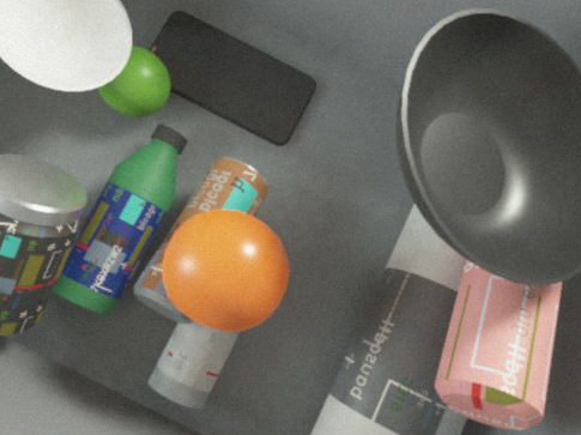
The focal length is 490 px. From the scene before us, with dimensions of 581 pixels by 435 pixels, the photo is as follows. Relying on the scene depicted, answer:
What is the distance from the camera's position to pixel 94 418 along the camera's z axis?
34.4cm

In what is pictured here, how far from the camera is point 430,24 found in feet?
1.309

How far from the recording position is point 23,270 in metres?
0.325

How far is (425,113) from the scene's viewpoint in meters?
0.326

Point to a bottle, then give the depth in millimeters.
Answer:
(122, 224), 397 millimeters

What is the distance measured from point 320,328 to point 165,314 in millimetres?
147

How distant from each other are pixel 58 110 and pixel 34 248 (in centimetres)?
19.5

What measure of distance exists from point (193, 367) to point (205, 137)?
214mm

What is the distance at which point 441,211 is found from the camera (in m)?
0.316

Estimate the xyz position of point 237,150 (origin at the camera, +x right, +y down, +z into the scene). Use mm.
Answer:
(-51, -65, 474)

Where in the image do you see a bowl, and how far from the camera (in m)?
(55,23), 0.399 m

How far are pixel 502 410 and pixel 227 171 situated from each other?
0.254 meters

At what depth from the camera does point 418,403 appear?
1.204 ft

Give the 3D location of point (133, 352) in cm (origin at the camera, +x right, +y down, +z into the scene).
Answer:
(-14.0, 12.1, 43.5)

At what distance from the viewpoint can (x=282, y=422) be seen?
0.438 m

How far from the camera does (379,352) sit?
0.381 metres

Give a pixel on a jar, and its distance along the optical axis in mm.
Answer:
(498, 350), 291 mm
